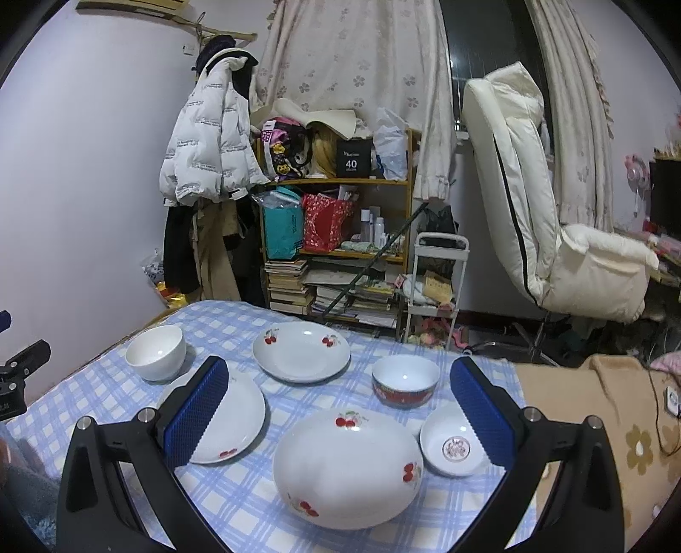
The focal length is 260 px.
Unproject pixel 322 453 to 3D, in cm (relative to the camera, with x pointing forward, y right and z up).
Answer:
(30.3, -2.3, -23.3)

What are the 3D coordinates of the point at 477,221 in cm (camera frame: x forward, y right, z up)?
(115.5, 68.7, 30.4)

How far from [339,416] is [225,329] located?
0.362 metres

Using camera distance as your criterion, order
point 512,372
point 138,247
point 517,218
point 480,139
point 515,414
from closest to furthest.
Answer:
point 515,414
point 512,372
point 517,218
point 480,139
point 138,247

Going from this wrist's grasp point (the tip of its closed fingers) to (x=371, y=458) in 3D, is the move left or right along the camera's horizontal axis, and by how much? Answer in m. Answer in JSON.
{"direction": "right", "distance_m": 0.041}

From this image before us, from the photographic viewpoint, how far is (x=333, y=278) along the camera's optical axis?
1236mm

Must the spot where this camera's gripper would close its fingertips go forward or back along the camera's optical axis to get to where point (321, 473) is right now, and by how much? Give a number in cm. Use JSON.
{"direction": "forward", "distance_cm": 14.4}

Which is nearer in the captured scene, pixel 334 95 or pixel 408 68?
pixel 408 68

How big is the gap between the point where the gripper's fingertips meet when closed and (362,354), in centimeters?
39.5

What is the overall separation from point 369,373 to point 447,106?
103.3 centimetres

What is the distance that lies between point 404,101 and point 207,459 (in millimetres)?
1419

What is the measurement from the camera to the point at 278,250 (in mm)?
1182

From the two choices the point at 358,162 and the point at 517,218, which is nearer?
the point at 517,218

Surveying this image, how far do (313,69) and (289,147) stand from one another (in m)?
0.556

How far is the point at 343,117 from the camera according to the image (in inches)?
43.63

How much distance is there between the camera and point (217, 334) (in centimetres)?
55.8

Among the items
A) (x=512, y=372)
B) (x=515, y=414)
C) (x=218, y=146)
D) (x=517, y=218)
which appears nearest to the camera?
(x=515, y=414)

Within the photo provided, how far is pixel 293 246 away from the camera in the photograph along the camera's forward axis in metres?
1.179

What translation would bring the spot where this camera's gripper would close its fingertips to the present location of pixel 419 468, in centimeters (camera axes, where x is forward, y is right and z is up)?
(12.2, 9.7, -19.1)

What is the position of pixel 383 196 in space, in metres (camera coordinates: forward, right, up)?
(1.240, 0.217, 0.426)

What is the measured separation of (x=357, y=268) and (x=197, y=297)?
0.835 meters

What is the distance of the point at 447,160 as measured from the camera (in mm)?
869

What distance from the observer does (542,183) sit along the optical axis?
49.0 cm

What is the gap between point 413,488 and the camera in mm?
228

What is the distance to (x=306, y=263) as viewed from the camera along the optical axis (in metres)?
1.248

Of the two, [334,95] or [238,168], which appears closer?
[238,168]

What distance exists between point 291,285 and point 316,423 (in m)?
0.954
